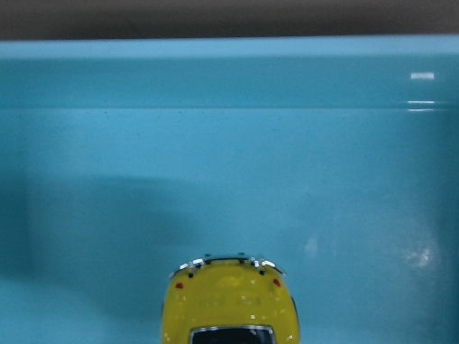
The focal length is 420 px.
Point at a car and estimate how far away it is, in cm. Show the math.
Location: (229, 330)
Opposite edges: (161, 330), (298, 330)
Apparent span = 298 - 161 = 137 px
Actual span ≈ 4.3 cm
Distance = focal length · actual span / apparent span = 420 · 4.3 / 137 = 13.2 cm
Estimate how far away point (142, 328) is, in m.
0.209
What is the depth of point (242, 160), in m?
0.193
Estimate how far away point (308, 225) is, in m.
0.195
